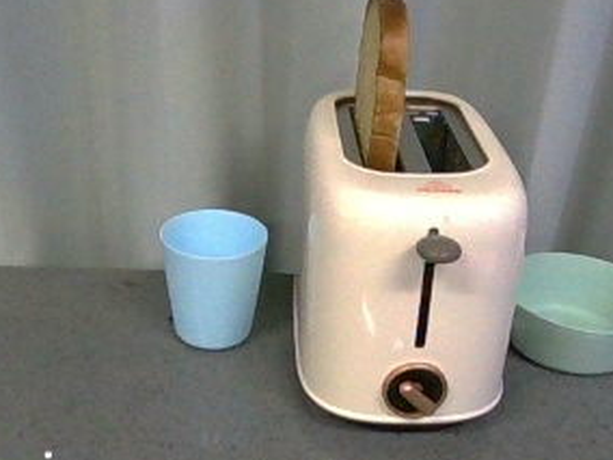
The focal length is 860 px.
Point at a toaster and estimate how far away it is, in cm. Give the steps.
Position in the image: (413, 249)
Edges: (303, 251), (519, 266)
Size in the image = sqrt((519 - 303)^2 + (266 - 251)^2) = 217 px
Real size ≈ 12.7 cm
Depth = focal length * real size / size in the image = 860 * 12.7 / 217 = 50.3 cm
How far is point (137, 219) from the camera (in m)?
0.732
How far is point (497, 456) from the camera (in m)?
0.546
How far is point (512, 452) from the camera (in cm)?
54.9
